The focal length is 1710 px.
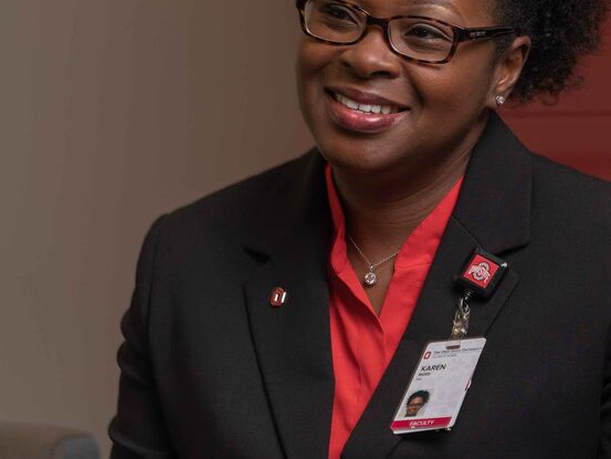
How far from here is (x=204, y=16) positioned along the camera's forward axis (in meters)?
4.38

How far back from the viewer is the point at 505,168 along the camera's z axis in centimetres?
216

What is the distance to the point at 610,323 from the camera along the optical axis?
203 centimetres

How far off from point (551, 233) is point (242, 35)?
2420 millimetres

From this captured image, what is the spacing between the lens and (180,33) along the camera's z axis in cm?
435

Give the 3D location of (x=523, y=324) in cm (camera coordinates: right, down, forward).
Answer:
(25, 11, 204)

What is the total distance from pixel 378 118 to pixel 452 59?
0.38ft

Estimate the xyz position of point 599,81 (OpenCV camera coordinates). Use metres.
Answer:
(0.55, -0.28, 3.27)

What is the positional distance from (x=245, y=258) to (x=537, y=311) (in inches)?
15.1

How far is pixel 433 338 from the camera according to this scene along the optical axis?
6.65 feet

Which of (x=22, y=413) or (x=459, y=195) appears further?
(x=22, y=413)

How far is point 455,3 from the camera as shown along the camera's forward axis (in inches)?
83.3

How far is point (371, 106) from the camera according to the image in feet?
6.84

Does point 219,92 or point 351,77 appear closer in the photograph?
point 351,77

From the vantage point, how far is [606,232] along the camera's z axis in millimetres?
2083

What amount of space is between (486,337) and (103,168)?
2.35 m

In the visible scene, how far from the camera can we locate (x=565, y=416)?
2000 mm

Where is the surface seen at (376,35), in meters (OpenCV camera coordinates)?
(0.08, -0.23, 2.09)

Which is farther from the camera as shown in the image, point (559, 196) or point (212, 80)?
point (212, 80)

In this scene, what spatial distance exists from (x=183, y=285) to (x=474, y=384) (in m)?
0.40

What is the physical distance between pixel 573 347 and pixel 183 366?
470mm
